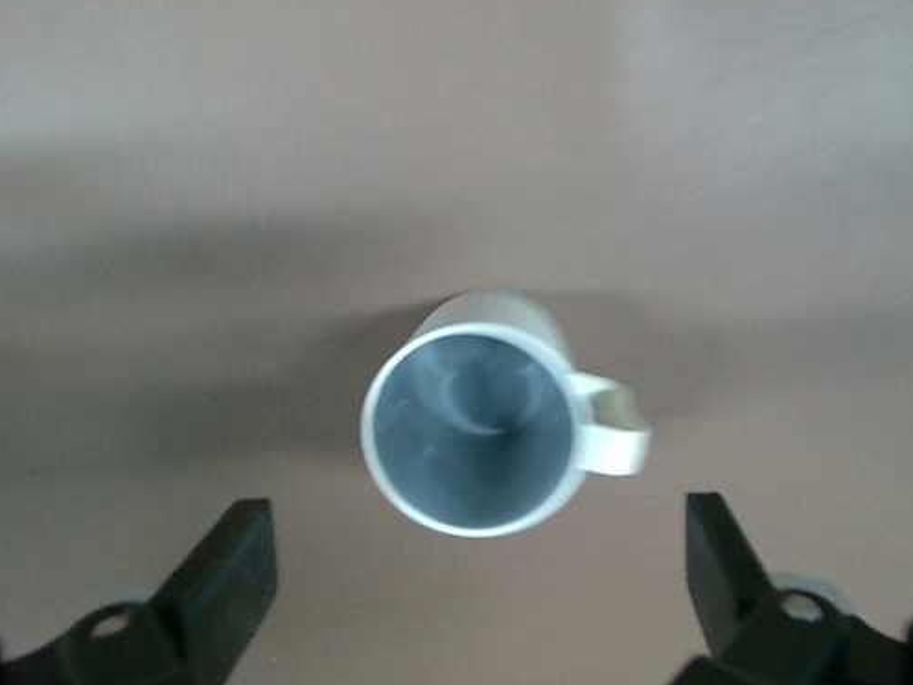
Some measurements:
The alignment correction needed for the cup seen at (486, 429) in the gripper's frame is 0.9 centimetres left and 4.6 centimetres down.
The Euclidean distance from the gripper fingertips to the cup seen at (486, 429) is 17.6 centimetres.
